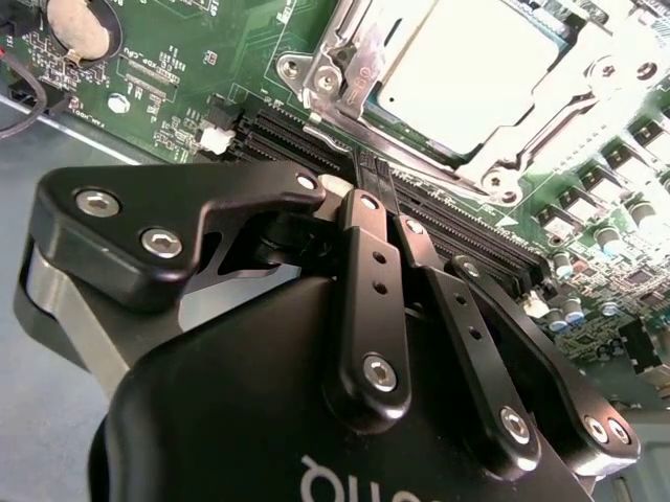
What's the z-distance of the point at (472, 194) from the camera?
That's 16 cm.

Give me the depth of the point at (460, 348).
It's 9 cm away.

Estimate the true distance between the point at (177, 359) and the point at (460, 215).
Roughly 14 cm.

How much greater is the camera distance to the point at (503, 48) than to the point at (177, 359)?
6 cm farther.

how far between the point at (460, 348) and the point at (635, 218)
approx 12 cm

